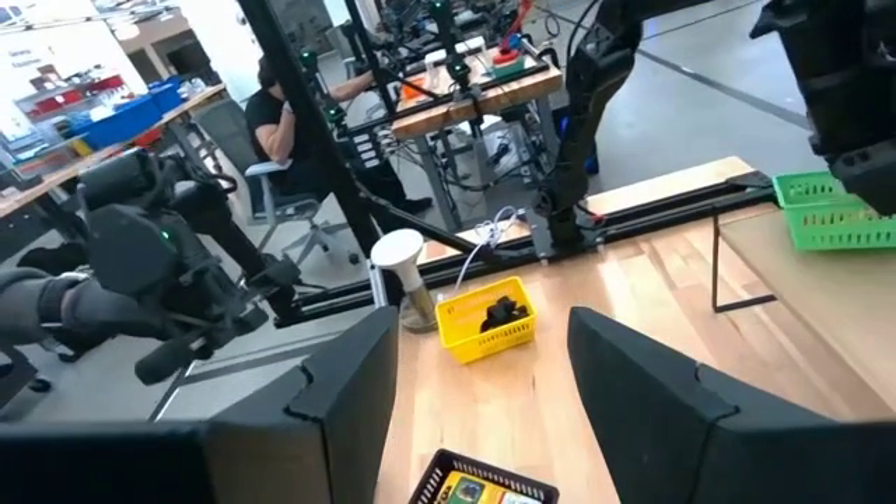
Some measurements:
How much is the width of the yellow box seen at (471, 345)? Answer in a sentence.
For the yellow box seen at (471, 345), the width is 6.1in.
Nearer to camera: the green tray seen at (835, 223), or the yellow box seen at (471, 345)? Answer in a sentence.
Of the yellow box seen at (471, 345) and the green tray seen at (835, 223), the one nearer the lens is the green tray.
